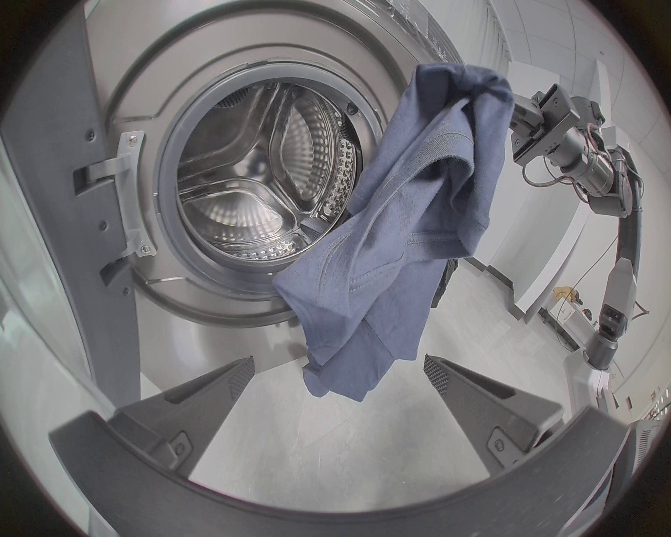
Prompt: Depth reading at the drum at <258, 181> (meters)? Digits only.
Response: 0.428

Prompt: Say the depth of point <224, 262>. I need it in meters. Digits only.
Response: 0.268

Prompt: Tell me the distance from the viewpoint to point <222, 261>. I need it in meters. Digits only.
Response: 0.264

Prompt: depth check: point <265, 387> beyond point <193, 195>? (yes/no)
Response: Yes

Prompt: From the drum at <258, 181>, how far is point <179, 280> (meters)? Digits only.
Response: 0.340

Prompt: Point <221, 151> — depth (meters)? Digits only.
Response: 0.331

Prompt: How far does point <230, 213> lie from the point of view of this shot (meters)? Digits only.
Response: 0.446

